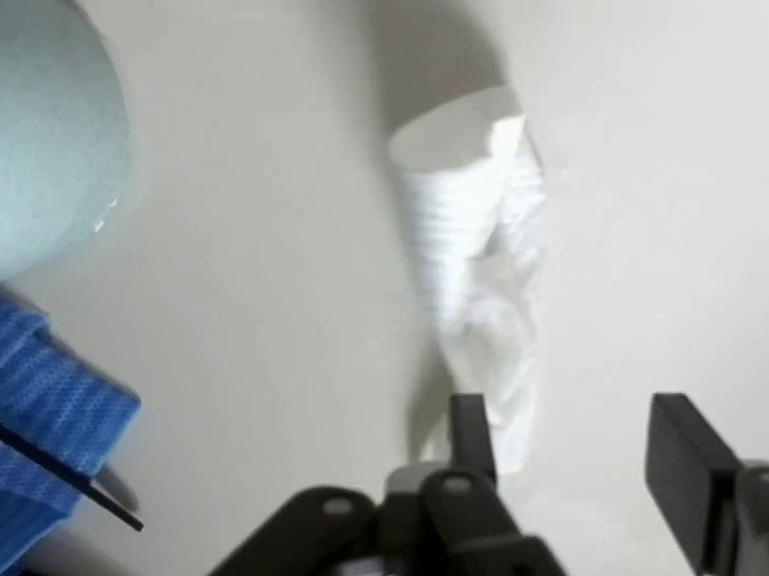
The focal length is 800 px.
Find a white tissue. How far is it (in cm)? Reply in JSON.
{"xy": [466, 162], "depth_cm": 21.9}
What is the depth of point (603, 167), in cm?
24.6
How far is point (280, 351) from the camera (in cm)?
26.4
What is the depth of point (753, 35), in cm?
23.4
